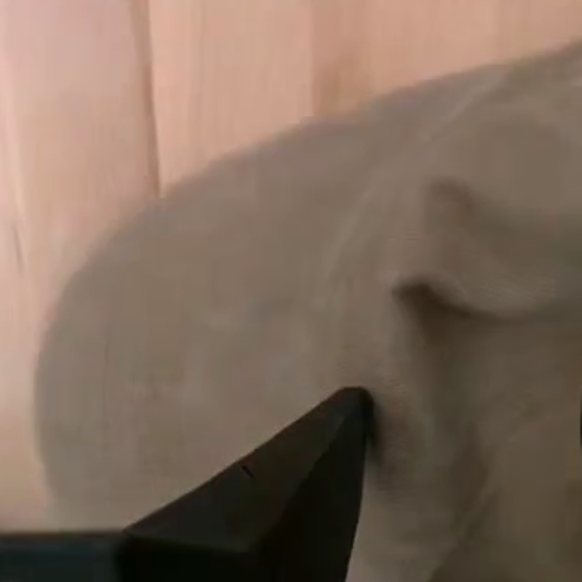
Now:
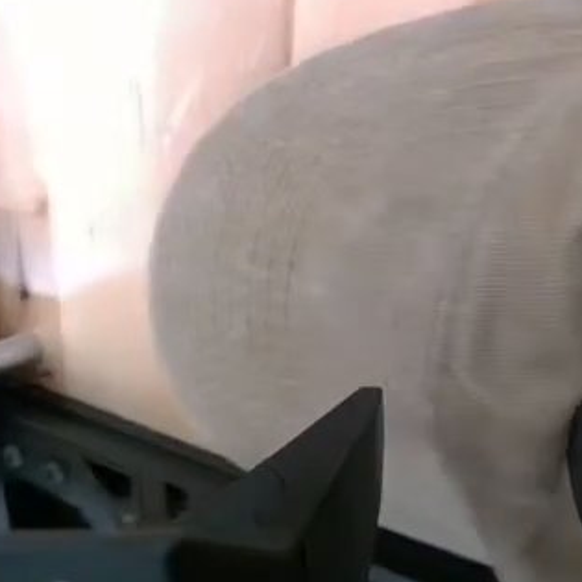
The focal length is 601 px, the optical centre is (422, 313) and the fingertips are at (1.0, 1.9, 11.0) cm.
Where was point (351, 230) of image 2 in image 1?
[228, 333]
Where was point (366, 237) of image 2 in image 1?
[242, 338]
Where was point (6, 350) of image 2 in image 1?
out of view
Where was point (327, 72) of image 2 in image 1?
[187, 194]
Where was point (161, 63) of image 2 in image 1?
[32, 195]
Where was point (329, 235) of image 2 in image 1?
[208, 341]
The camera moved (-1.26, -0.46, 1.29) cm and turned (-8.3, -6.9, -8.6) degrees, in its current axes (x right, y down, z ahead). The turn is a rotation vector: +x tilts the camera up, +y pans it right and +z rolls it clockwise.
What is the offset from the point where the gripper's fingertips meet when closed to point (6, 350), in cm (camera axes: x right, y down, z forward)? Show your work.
Match in image 1: out of view, so can't triangulate
Estimated depth ~ 21.9 cm
Right of the camera ~ -15.4 cm
Down from the camera ~ 1.3 cm
Offset = (right, down, depth) - fingertips = (-15.4, 1.3, 21.9) - (1.0, 1.9, 11.0) = (-16.4, -0.6, 10.9) cm
Between the fingers? no
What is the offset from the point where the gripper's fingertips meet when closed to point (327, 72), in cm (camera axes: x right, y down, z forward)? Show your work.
Match in image 1: (187, 194)
Lens distortion: small
With the camera's turn undone = (187, 194) rotated by (8.3, 6.9, 8.6) degrees = (285, 78)
Parallax in x = 285 - 327 = -42 px
Pixels from centre = 285 - 422 = -137 px
Depth = (focal length * move right - pixels from centre * move ahead) / parallax = (601 * (-1.26) - (-137) * 1.29) / (-42) = (-757.26 - (-176.73)) / (-42) = -580.53 / (-42) = 13.8 cm
Right of the camera = (x - centre x) * depth / focal length = (327 - 422) * 13.8 / 601 = -2.2 cm
Down from the camera = (y - centre y) * depth / focal length = (72 - 313) * 13.8 / 601 = -5.5 cm
Offset = (right, down, depth) - fingertips = (-2.2, -5.5, 13.8) - (1.0, 1.9, 11.0) = (-3.2, -7.4, 2.8) cm
Between the fingers? no
